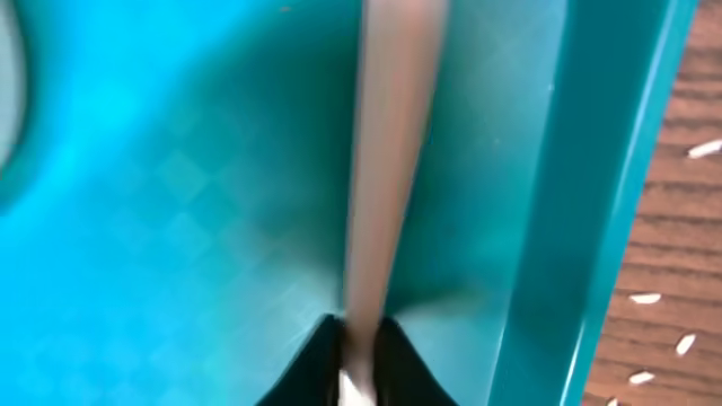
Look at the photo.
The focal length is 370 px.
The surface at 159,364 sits 5 inches from the camera.
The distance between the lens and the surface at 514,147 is 3 inches.
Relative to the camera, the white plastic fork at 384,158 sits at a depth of 4 inches.
